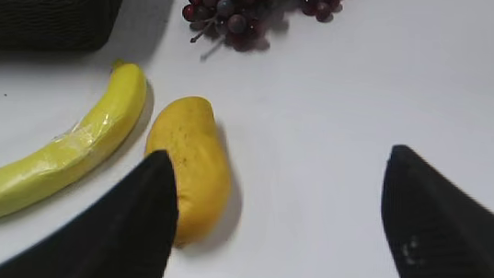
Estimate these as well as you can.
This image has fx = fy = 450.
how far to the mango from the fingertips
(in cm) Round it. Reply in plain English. 19 centimeters from the fingertips.
